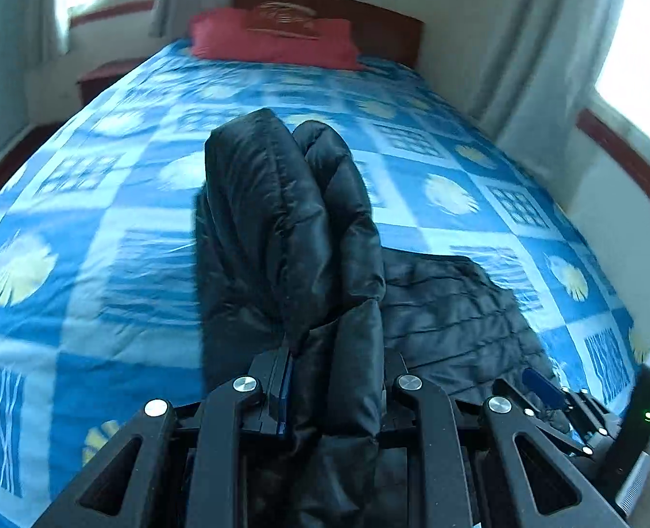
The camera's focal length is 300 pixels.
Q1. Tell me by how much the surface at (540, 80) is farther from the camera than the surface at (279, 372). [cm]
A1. 44.9

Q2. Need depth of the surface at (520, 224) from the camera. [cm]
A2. 57.5

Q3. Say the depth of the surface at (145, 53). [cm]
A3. 117.6

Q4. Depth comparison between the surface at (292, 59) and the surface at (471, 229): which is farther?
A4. surface at (292, 59)

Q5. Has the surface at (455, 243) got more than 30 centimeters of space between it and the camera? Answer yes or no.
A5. Yes.

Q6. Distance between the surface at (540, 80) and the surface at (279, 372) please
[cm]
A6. 93.0

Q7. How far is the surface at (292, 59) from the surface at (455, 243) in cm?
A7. 109.1

